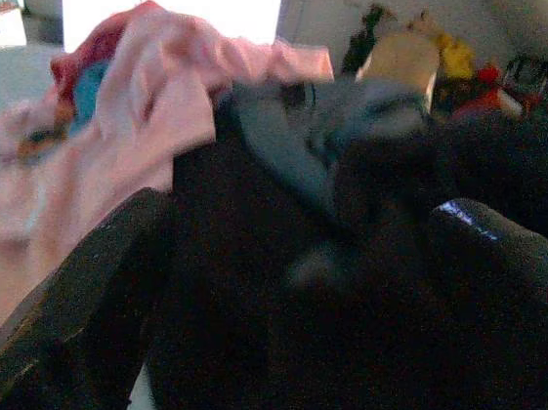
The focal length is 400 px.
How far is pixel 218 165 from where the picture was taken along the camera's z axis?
167 mm

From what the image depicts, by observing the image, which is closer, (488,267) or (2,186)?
(488,267)

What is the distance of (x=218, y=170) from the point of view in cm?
16.6

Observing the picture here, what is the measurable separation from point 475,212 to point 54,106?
0.261 metres

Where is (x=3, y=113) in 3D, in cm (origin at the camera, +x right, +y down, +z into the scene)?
(-17.8, -6.0, 25.6)

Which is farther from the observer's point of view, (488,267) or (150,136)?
(150,136)

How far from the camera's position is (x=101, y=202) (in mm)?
165

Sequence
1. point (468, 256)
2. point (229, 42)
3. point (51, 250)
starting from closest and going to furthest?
point (468, 256)
point (51, 250)
point (229, 42)

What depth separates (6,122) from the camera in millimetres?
252

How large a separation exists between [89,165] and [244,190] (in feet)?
0.261

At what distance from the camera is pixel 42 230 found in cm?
16.3

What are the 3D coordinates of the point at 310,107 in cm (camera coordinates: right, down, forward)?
(1.8, -4.9, 19.7)

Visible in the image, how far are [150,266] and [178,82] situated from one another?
13.2 centimetres

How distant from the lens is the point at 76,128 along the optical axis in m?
0.234

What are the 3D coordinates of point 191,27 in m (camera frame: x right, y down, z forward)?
(-0.042, -0.091, 0.198)

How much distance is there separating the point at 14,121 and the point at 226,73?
0.495 ft

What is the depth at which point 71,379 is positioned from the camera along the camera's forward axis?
5.8 cm

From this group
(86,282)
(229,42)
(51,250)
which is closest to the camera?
(86,282)

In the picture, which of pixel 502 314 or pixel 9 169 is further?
pixel 9 169

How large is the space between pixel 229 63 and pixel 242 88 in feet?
0.057

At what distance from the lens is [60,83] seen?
0.265 m

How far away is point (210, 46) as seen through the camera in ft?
0.653

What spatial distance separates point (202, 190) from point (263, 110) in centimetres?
5.6
